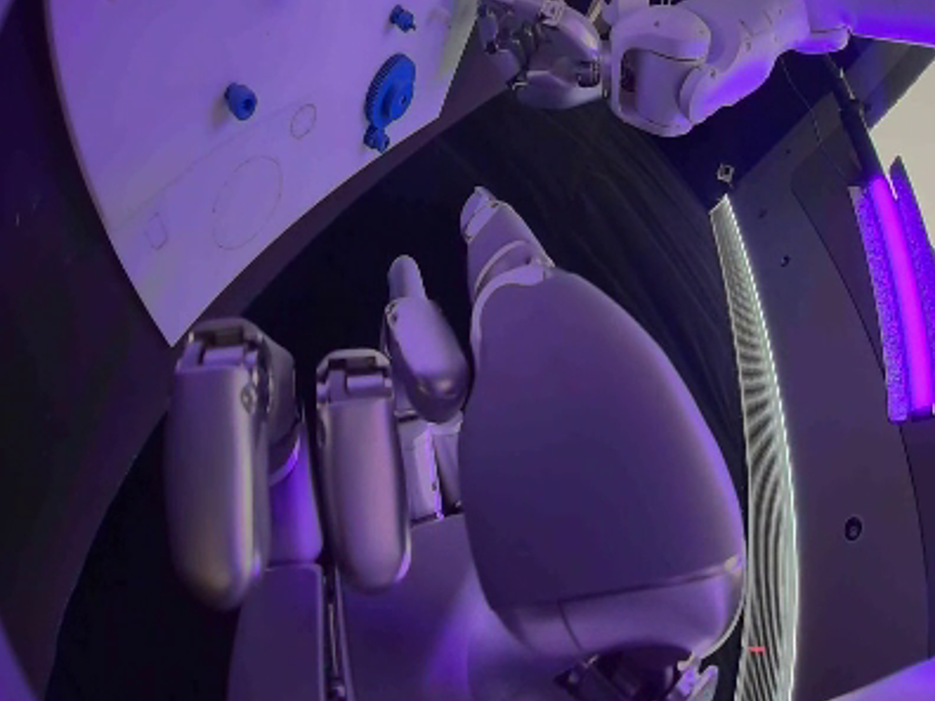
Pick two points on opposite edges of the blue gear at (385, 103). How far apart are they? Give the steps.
Actual size ≈ 7.5 cm
Edge pixels: (366, 142), (407, 59)
Apparent size = √((407 - 366)² + (142 - 59)²) = 93 px
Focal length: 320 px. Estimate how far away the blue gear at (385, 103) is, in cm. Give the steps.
Depth = focal length × actual size / apparent size = 320 × 7.5 / 93 = 25.8 cm
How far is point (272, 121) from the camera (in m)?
0.16
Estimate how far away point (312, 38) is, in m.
0.15
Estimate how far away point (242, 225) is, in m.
0.18
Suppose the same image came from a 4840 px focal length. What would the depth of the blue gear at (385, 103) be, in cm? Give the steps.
Depth = focal length × actual size / apparent size = 4840 × 7.5 / 93 = 390.3 cm
